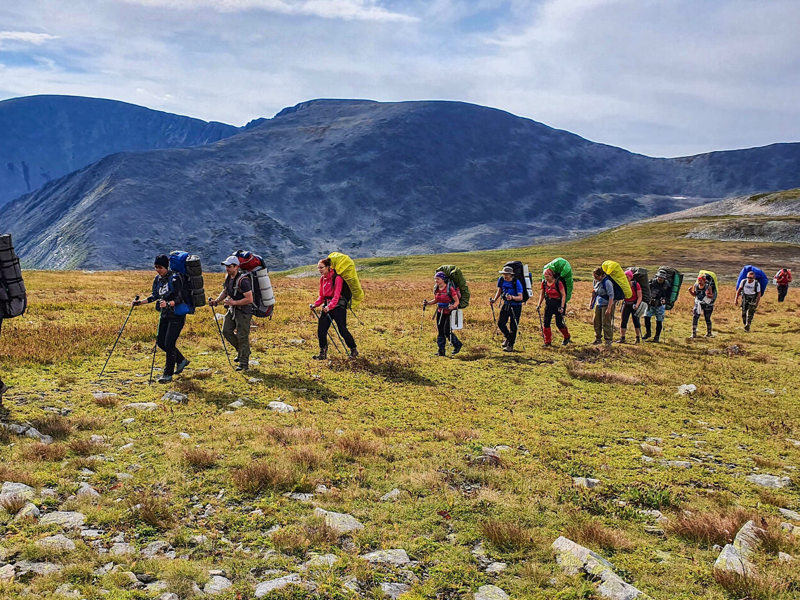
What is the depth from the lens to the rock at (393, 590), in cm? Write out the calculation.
Edges: (380, 586), (410, 587)
Actual size across the line of sight: about 30.4 cm
Size in the image = sqrt((410 - 380)^2 + (587 - 586)^2) = 30 px
Focal length: about 530 px
Distance = focal length * actual size / size in the image = 530 * 30.4 / 30 = 537.1 cm
